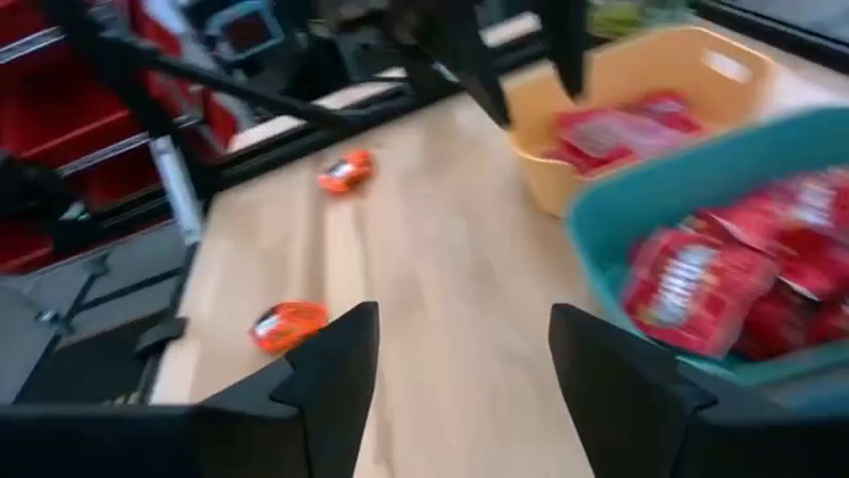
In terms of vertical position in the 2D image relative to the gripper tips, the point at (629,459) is further down.
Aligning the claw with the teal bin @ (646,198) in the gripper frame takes 0.147 metres to the right and 0.023 metres down.
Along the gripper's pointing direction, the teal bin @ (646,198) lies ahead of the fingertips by 0.203 metres.
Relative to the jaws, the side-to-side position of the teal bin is 0.147 metres to the right.
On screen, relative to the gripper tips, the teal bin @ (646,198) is higher.
